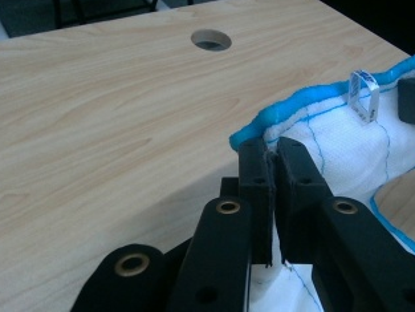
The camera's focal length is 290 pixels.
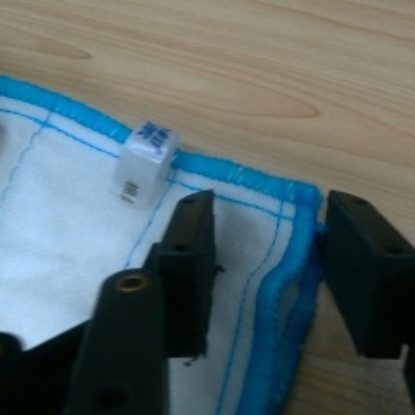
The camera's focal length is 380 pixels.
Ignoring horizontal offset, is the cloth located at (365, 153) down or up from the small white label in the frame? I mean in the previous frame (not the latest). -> down
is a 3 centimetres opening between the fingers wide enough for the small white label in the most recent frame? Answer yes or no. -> Yes
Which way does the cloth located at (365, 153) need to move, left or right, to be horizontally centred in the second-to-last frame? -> left
